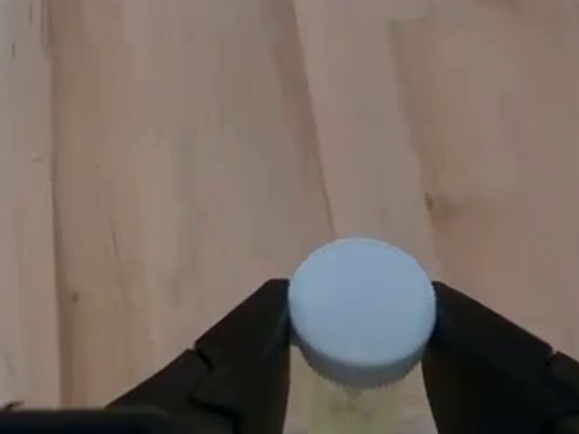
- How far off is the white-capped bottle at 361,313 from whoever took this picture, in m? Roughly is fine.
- 0.09 meters.
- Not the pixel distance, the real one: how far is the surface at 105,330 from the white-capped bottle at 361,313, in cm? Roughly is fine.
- 20 centimeters.
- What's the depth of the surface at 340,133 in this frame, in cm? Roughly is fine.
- 28 centimeters.
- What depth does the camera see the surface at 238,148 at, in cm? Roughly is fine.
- 28 centimeters.
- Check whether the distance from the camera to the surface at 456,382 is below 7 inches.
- Yes.
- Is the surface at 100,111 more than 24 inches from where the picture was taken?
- No.
